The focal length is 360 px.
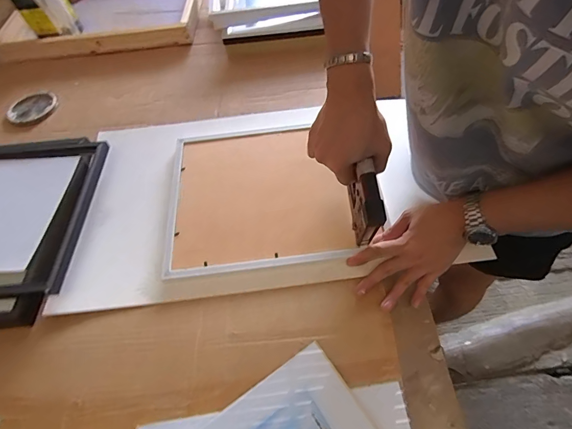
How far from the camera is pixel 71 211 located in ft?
1.868

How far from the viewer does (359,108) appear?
38.8cm

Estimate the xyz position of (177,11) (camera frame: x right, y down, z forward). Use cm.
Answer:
(-31.0, -59.0, 105.5)

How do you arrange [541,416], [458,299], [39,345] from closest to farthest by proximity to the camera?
[39,345] → [458,299] → [541,416]

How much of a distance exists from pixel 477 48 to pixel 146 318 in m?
0.485

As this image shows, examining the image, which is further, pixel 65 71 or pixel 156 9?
pixel 156 9

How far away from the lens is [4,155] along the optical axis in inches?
25.46

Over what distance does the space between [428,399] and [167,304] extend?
1.137 ft

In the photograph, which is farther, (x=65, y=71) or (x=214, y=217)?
(x=65, y=71)

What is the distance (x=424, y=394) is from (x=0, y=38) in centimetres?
113.7

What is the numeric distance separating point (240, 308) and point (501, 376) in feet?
3.214

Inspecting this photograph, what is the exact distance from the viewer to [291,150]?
604 millimetres

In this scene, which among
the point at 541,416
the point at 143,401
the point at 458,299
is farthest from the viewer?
the point at 541,416

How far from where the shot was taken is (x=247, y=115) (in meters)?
0.690

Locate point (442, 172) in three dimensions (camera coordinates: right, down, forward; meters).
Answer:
(0.191, -0.051, 0.422)

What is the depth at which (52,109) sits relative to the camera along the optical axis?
76.4 cm

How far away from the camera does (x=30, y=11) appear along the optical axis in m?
0.844

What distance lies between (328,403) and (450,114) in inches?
13.42

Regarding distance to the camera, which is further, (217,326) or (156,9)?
(156,9)

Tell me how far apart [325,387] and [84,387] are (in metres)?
0.288

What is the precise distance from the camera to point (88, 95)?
0.777m

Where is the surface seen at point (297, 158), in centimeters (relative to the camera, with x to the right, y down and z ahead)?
(2.1, -9.4, 59.3)

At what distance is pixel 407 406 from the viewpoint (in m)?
0.400
